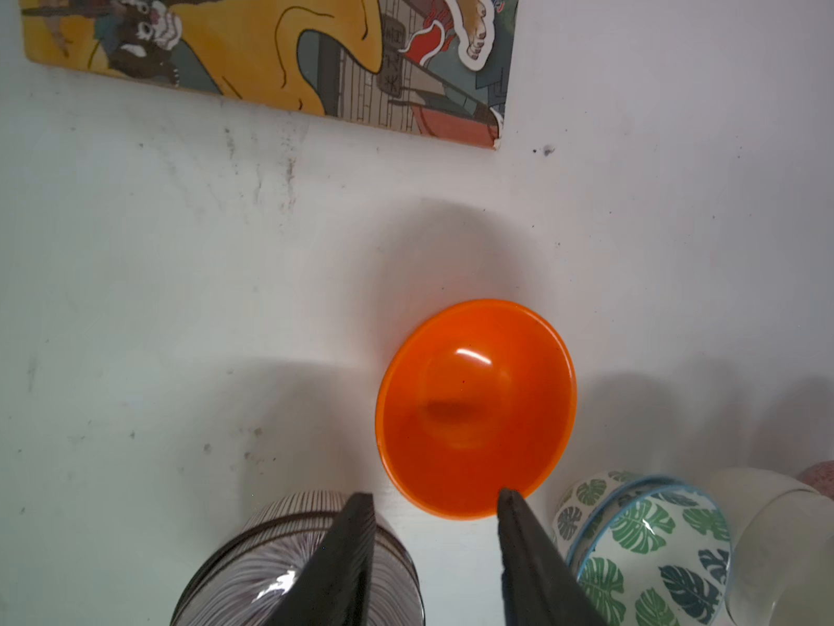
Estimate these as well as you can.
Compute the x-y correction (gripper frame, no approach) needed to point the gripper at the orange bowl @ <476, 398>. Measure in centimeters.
right: 2.6 centimeters, down: 6.7 centimeters
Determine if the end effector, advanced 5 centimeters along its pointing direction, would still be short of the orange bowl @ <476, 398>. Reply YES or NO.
YES
